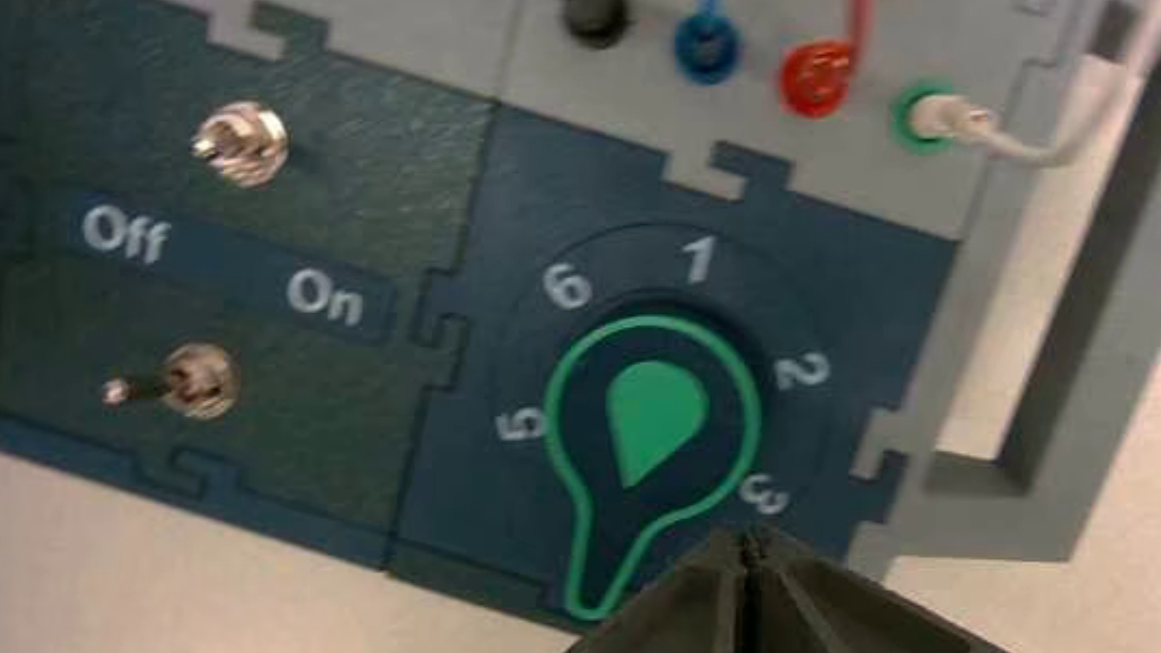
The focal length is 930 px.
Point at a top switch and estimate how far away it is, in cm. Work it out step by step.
Location: (239, 139)
Edges: (217, 175), (271, 109)
Apparent span = sqrt((271 - 217)^2 + (175 - 109)^2) = 85 px
Actual span ≈ 1.8 cm
Depth = focal length * actual span / apparent span = 930 * 1.8 / 85 = 19.7 cm
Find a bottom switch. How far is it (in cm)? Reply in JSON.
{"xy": [185, 380], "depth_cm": 20.5}
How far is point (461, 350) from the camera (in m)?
0.200
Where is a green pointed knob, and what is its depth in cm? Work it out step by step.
Location: (634, 450)
Edges: (554, 467), (747, 467)
Apparent span = 747 - 554 = 193 px
Actual span ≈ 3.8 cm
Depth = focal length * actual span / apparent span = 930 * 3.8 / 193 = 18.3 cm
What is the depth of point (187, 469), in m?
0.211
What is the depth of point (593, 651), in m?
0.090
